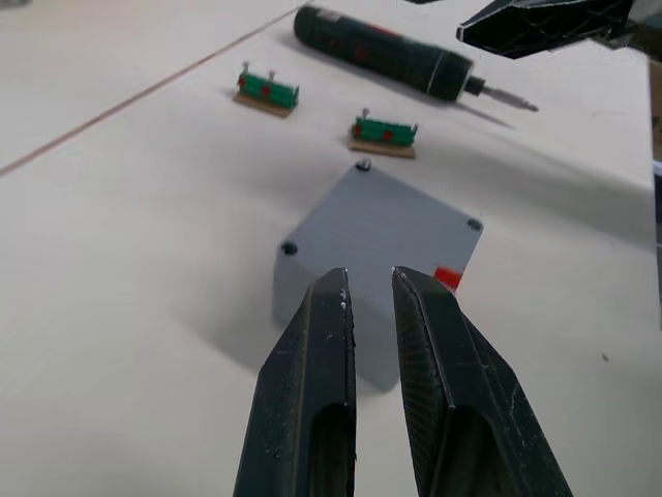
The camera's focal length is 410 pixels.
<question>At what distance from the camera does point (347, 313) appear? Report lengths in cm. Tell me briefly.</question>
<answer>The camera is 7.4 cm from point (347, 313).</answer>
<question>How far is point (355, 172) from where the picture was taken? Report lengths in cm. Tell me briefly.</question>
<answer>That's 20.4 cm.</answer>
<question>Point (499, 94) vs point (314, 203), which is nearer the lens? Tell me briefly.</question>
<answer>Looks like point (314, 203).</answer>
<question>What distance separates point (473, 87) from point (347, 313)? Report lengths in cm. Tell me briefly.</question>
<answer>Approximately 34.4 cm.</answer>
<question>When you look at this photo, can you tell me which of the two, point (463, 173) or point (473, 87), is positioned farther away from the camera that took it? Tell me briefly.</question>
<answer>Point (473, 87).</answer>
<question>Guess how far point (456, 127) is from the lens. Report lengths in cm. Tell me briefly.</question>
<answer>Looks like 34.7 cm.</answer>
<question>Point (314, 203) is how far from point (499, 94)? Report lengths in cm. Tell me briefly.</question>
<answer>About 23.6 cm apart.</answer>
